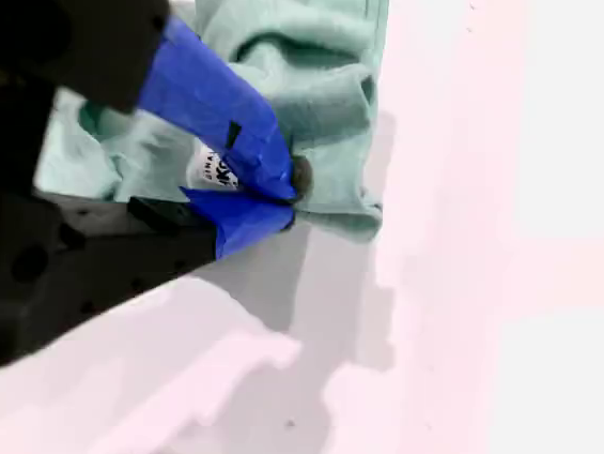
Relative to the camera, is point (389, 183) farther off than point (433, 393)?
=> yep
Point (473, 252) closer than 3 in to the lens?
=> nope
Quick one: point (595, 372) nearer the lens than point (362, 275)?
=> yep
